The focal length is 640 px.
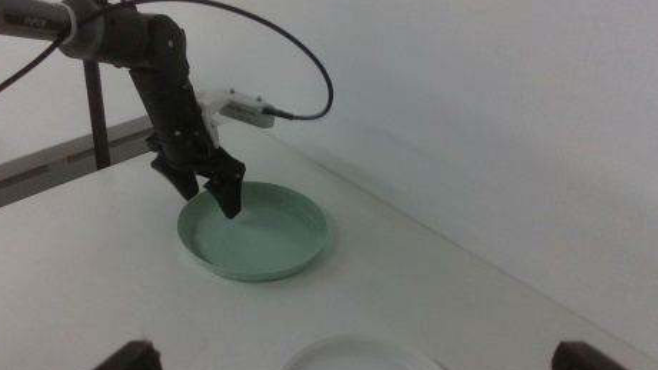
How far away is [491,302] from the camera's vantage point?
73.0cm

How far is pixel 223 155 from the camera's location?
2.513ft

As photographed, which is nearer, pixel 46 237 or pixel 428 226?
pixel 46 237

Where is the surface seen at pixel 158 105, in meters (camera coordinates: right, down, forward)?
(-0.181, -0.084, 0.685)

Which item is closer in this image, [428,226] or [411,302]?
[411,302]

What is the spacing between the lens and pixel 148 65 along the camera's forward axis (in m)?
0.651

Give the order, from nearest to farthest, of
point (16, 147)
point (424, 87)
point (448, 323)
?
point (448, 323), point (424, 87), point (16, 147)

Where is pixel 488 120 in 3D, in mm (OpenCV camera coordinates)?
(175, -70, 718)

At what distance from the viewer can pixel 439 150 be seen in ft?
2.565

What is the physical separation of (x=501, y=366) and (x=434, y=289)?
122 millimetres

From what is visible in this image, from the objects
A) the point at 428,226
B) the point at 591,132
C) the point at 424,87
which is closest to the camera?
the point at 591,132

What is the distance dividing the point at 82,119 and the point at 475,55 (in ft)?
2.037

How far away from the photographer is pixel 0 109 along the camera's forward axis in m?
1.011

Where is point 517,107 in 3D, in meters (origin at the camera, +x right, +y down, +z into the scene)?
(0.196, -0.080, 0.685)

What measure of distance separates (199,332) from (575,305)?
418mm

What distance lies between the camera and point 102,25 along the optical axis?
58.3 centimetres

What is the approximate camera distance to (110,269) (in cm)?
72.7

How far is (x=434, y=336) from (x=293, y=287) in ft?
0.536

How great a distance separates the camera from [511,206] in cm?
74.2

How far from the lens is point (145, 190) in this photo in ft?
2.824

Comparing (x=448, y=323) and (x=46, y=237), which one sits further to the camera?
(x=46, y=237)

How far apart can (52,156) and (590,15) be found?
72.9 centimetres

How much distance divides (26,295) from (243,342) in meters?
0.242
